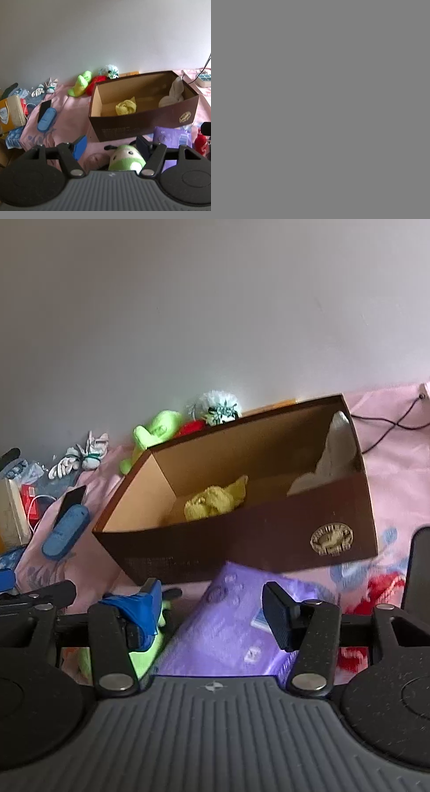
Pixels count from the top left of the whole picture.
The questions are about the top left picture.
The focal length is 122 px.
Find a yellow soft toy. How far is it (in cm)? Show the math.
Pixel: (126, 107)
Edges: (115, 109), (136, 104)
Span in the image = sqrt((136 - 115)^2 + (109 - 104)^2) = 22 px
Physical span: about 7.4 cm
Distance = focal length * physical span / span in the image = 122 * 7.4 / 22 = 41.0 cm
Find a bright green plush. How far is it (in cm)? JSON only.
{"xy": [81, 84], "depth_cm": 59.3}
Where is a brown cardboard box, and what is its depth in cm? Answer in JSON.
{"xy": [143, 113], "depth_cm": 28.1}
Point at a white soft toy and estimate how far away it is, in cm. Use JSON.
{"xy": [175, 93], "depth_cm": 37.8}
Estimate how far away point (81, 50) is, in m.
0.639
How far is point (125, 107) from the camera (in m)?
0.411
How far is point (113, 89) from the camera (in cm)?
47.3
